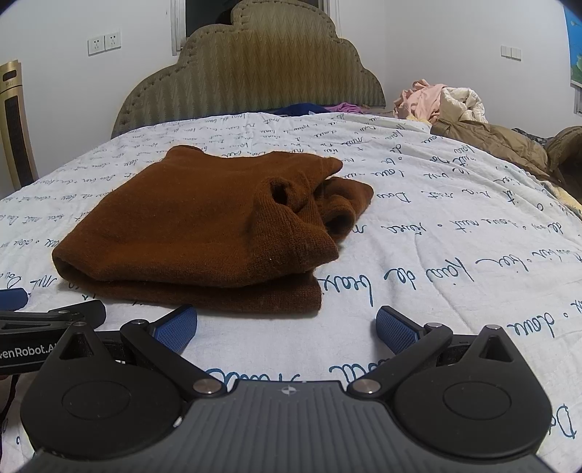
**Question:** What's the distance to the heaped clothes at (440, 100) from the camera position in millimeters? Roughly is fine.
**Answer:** 789mm.

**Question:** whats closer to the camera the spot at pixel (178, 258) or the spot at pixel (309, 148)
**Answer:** The spot at pixel (178, 258).

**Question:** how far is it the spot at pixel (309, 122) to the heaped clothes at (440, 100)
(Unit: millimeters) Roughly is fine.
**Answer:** 563mm.

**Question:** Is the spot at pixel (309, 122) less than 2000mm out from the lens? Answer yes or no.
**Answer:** Yes.

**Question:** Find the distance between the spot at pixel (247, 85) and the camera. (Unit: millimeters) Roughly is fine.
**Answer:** 1337mm.

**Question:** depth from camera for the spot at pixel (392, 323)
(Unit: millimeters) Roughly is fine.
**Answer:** 117mm.

